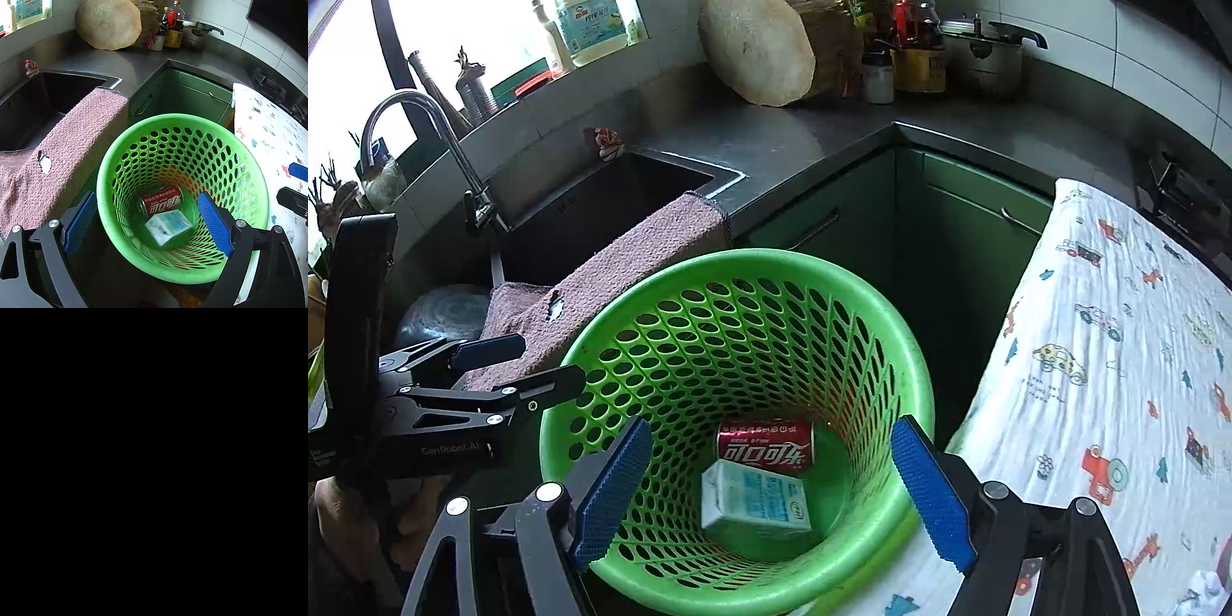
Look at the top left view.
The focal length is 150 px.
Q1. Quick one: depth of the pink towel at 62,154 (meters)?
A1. About 0.206 m.

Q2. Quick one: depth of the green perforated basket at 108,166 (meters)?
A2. About 0.180 m.

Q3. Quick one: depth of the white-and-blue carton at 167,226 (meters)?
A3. About 0.294 m.

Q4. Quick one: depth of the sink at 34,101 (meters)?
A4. About 0.395 m.

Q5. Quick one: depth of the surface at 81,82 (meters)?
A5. About 0.370 m.

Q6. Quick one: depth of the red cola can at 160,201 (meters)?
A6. About 0.341 m.

